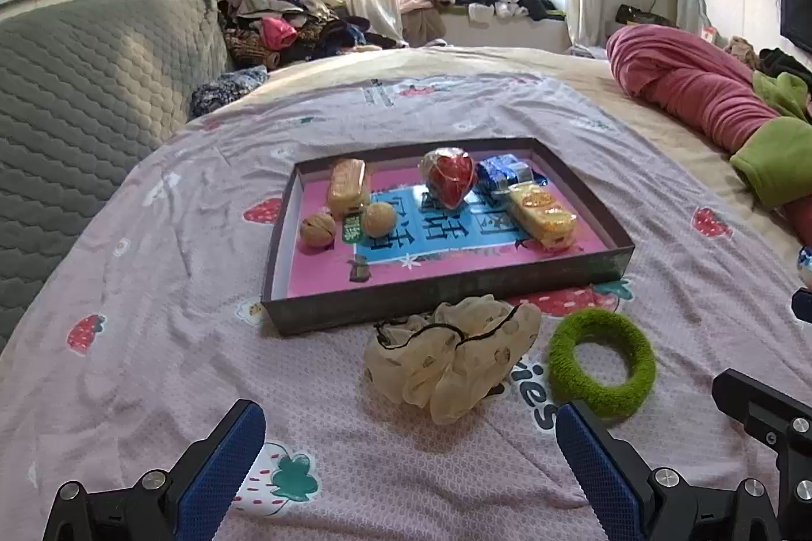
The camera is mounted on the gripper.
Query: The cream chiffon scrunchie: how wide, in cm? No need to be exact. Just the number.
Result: 9
